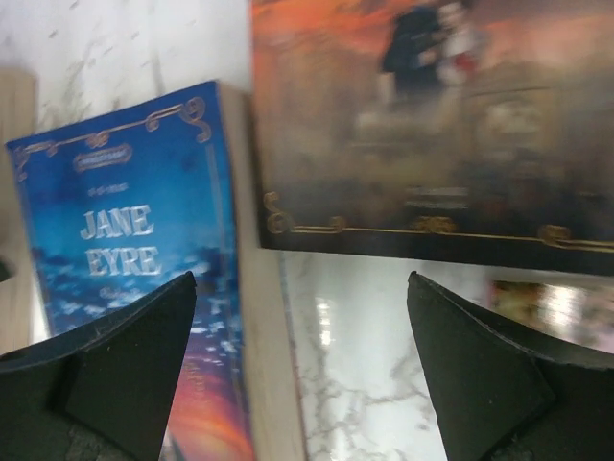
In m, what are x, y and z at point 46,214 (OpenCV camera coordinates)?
(-0.138, -0.009, 0.199)

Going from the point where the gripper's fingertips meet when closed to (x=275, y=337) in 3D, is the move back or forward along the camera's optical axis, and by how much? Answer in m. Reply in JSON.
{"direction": "forward", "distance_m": 0.027}

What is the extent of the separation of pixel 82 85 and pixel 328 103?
156 millimetres

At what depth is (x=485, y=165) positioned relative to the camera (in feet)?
0.380

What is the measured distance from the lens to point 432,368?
12.2 centimetres

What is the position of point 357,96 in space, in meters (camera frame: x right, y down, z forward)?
(0.018, -0.048, 0.132)

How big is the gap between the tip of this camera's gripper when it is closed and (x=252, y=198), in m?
0.041

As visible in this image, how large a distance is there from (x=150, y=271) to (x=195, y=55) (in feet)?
0.344

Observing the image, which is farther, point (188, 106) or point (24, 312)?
point (24, 312)

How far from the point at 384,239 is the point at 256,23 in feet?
0.318

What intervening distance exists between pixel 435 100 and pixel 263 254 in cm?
9.2

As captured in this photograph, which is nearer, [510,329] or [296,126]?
[510,329]

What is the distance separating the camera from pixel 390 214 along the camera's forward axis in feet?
0.437

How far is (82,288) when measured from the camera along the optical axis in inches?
7.76

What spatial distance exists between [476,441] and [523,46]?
0.354 ft

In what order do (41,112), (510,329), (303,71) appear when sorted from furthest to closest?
(41,112) > (303,71) > (510,329)

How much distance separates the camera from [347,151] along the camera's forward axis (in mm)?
137

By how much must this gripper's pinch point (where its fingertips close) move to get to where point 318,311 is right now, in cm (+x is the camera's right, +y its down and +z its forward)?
(0.8, 1.7, 2.8)

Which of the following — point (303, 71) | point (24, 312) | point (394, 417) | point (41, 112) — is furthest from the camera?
point (24, 312)

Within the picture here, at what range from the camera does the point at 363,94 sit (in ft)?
0.431

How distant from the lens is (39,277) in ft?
0.691

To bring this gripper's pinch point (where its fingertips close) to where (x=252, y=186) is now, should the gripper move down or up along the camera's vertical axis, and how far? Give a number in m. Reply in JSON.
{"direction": "up", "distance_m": 0.039}

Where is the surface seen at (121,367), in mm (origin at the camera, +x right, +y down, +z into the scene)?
(-44, 33, 90)

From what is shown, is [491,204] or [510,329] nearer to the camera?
[510,329]

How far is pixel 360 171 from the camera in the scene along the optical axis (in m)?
0.136

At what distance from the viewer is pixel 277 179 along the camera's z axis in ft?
0.497

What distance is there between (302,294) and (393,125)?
0.293 feet
